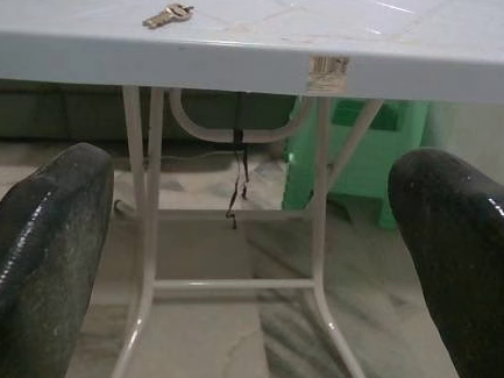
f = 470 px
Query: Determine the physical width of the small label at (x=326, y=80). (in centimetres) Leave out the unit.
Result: 3.1
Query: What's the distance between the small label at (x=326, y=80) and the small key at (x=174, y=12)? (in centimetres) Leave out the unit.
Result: 14.7
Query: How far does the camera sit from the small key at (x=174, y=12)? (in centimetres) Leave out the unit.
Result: 41.8
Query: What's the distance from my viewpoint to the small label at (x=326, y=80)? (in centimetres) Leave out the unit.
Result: 39.3
